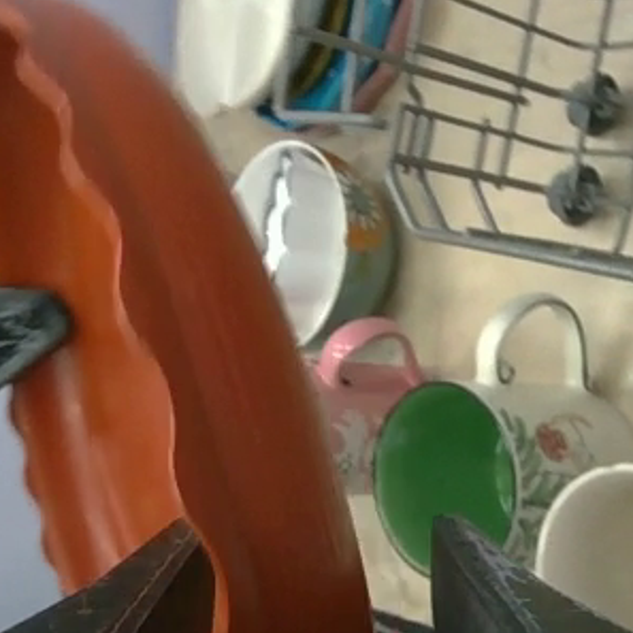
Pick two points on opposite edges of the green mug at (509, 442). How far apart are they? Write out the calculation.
Actual span ≈ 14.4 cm
Edges: (395, 545), (587, 373)
Apparent span = √((587 − 395)² + (545 − 373)²) = 258 px
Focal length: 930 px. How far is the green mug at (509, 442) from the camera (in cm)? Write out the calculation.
Distance = focal length × actual span / apparent span = 930 × 14.4 / 258 = 51.9 cm
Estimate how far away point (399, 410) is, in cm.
50.4
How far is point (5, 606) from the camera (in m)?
0.858
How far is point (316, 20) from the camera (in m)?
0.672
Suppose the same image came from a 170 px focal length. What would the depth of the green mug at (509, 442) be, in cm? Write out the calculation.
Distance = focal length × actual span / apparent span = 170 × 14.4 / 258 = 9.5 cm
